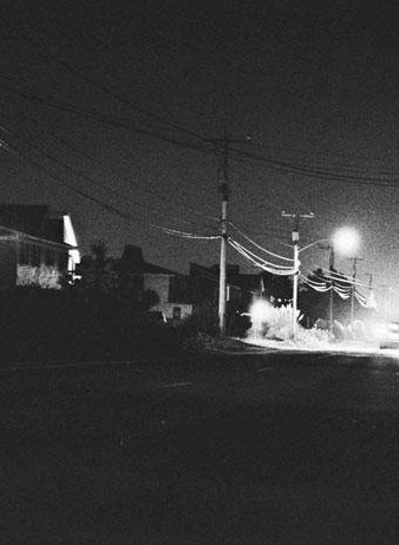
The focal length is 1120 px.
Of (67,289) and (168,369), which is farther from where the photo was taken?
(67,289)

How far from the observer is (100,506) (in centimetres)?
815

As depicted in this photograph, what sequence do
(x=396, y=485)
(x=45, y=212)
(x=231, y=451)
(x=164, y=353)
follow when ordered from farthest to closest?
(x=45, y=212), (x=164, y=353), (x=231, y=451), (x=396, y=485)

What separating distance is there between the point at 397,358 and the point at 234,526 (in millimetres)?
46718

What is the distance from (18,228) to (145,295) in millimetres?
10112

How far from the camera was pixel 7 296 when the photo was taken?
38182mm

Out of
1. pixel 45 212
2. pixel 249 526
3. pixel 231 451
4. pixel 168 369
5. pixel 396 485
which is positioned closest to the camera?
pixel 249 526

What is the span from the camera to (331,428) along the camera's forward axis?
14.9 metres

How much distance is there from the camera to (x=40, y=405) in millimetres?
16953

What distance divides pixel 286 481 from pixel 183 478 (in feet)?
2.97

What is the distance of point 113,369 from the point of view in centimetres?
3000

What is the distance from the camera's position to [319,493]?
30.1ft

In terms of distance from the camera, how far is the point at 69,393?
1975 centimetres

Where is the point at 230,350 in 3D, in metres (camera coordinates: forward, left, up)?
(54.99, -1.54, -3.87)

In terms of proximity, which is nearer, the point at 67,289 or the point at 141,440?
the point at 141,440

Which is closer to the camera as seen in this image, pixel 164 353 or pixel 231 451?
pixel 231 451

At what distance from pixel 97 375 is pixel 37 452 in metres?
15.3

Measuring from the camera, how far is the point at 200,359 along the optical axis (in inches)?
1634

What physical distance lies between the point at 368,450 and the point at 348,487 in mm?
3036

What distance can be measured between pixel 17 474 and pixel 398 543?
3688mm

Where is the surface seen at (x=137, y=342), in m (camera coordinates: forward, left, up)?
(44.12, 2.45, -2.77)

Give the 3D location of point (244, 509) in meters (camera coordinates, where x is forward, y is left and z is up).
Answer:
(8.33, -0.34, -1.77)

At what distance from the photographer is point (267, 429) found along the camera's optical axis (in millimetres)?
14272
